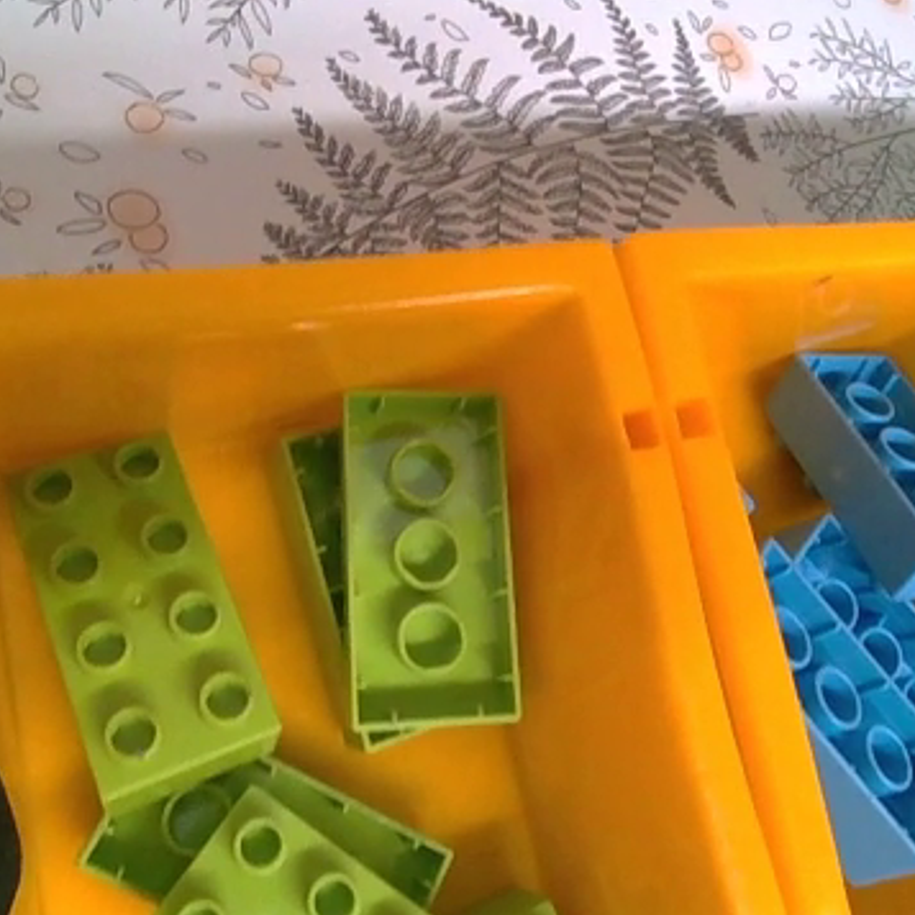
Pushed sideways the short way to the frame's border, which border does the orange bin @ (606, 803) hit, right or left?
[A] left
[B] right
[B]
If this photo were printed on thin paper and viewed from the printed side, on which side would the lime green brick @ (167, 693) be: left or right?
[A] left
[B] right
[A]
